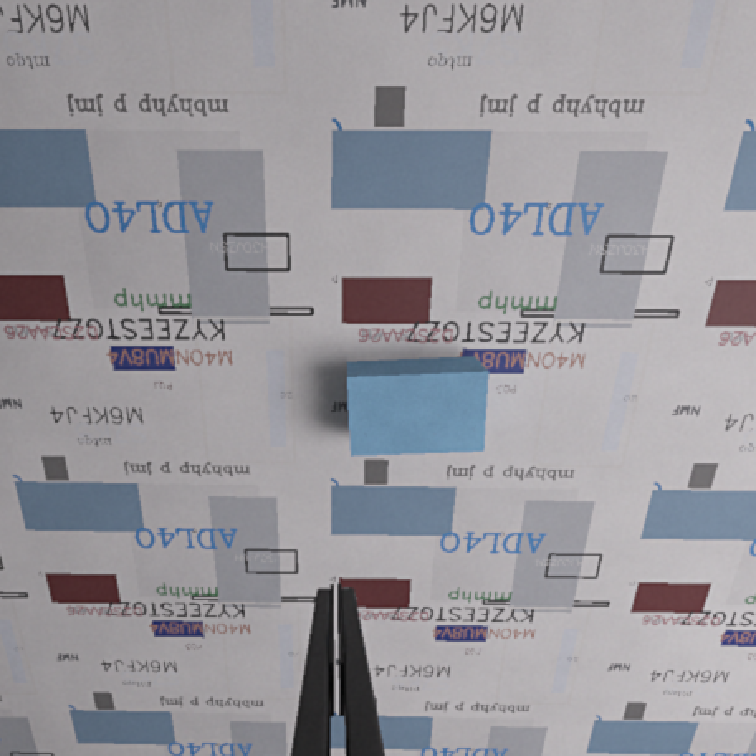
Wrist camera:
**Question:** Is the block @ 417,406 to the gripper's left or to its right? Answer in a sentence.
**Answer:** With respect to the fingers, the block @ 417,406 is located on the right.

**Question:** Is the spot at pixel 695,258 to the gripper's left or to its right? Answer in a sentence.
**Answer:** With respect to the fingers, the spot at pixel 695,258 is located on the right.

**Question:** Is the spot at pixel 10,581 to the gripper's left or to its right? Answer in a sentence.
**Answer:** With respect to the fingers, the spot at pixel 10,581 is located on the left.

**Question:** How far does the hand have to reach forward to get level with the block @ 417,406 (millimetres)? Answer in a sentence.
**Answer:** Along where the gripper points, the separation between its tips and the block @ 417,406 is 117 mm.

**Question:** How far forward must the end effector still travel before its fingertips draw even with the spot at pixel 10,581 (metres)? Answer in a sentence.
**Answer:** For the fingertips to be even with the spot at pixel 10,581, the arm must advance 0.150 m.

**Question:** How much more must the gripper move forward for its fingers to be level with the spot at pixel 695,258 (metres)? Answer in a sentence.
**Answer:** Counting only the direction the gripper points, the spot at pixel 695,258 is ahead of the jaw tips by 0.132 m.

